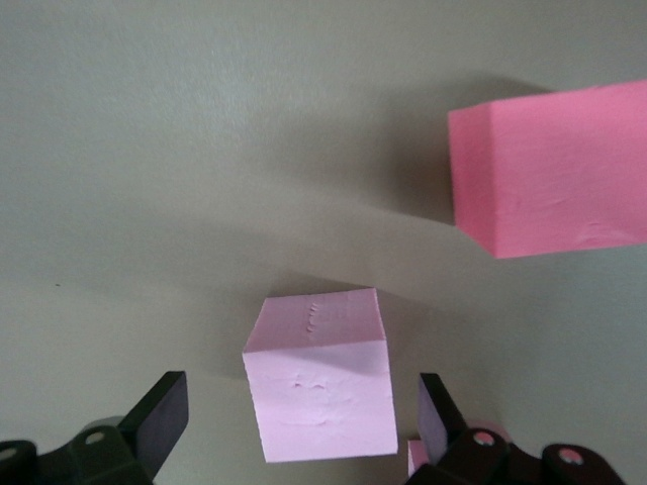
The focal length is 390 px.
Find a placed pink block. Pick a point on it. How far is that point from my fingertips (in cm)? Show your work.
Where the fingertips would meet: at (302, 395), depth ≈ 16.4 cm
Placed pink block: at (315, 356), depth ≈ 17.0 cm
Ahead = object depth - fingertip depth = 17.0 - 16.4 = 0.6 cm
Right of the fingertips ≈ 0.6 cm
Down from the fingertips ≈ -1.5 cm
Straight-line distance = √(ahead² + right² + down²) = √(0.6² + 0.6² + (-1.5)²) = 1.7 cm
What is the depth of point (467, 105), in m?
0.192
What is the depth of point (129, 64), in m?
0.195
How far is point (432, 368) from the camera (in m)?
0.235
